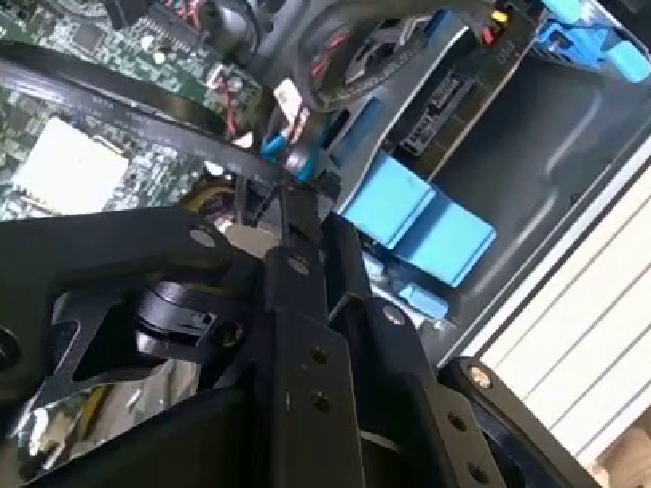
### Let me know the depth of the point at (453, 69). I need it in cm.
21.0cm

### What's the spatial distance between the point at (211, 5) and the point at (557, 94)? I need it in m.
0.165m

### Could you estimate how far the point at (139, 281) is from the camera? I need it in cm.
9.6cm

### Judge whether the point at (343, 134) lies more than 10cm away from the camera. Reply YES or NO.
YES

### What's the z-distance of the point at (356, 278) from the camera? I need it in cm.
13.4cm

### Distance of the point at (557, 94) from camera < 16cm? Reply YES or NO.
NO

